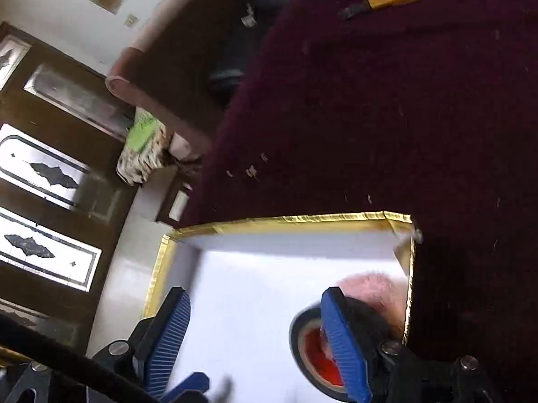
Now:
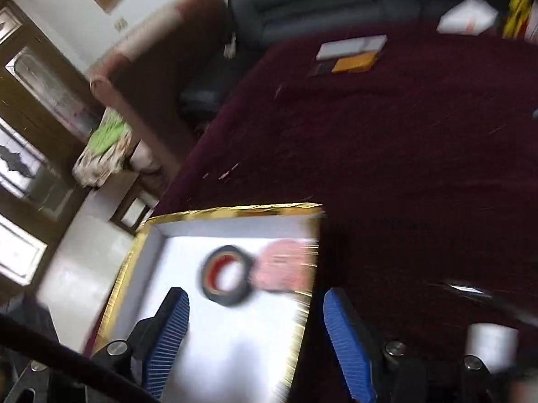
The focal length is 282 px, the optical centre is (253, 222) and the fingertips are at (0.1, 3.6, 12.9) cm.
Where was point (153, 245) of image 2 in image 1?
[185, 259]
